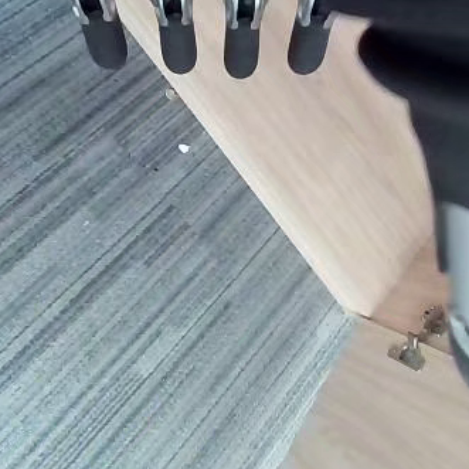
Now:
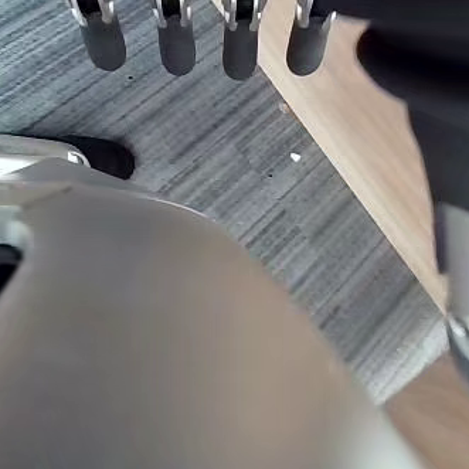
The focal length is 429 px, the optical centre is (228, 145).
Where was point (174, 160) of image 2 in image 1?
[40, 156]
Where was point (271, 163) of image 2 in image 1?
[156, 156]
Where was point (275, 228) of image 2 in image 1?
[161, 226]
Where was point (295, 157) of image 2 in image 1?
[183, 149]
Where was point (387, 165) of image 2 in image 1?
[280, 155]
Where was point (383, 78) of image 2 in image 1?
on the gripper
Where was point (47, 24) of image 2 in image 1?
out of view
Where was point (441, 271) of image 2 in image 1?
on the gripper
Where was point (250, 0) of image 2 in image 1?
on the gripper
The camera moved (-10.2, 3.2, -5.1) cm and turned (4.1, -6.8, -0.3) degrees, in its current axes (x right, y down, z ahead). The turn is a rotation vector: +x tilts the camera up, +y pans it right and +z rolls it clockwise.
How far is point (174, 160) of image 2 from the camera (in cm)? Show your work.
Same point in image 1: (40, 156)
Lens distortion: small
Without the rotation = (40, 156) rotated by (-4.1, 6.8, 0.3) degrees = (97, 185)
Parallax in x = 97 - 174 = -77 px
Pixels from centre = 97 - 228 = -131 px
Depth = (focal length × move right - pixels from centre × move ahead) / parallax = (429 × (-10.2) - (-131) × (-5.1)) / (-77) = (-4375.8 - 668.1) / (-77) = -5043.9 / (-77) = 65.5 cm
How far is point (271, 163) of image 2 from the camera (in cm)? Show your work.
Same point in image 1: (156, 156)
Lens distortion: small
Without the rotation = (156, 156) rotated by (-4.1, 6.8, 0.3) degrees = (207, 186)
Parallax in x = 207 - 271 = -64 px
Pixels from centre = 207 - 228 = -21 px
Depth = (focal length × move right - pixels from centre × move ahead) / parallax = (429 × (-10.2) - (-21) × (-5.1)) / (-64) = (-4375.8 - 107.1) / (-64) = -4482.9 / (-64) = 70.0 cm
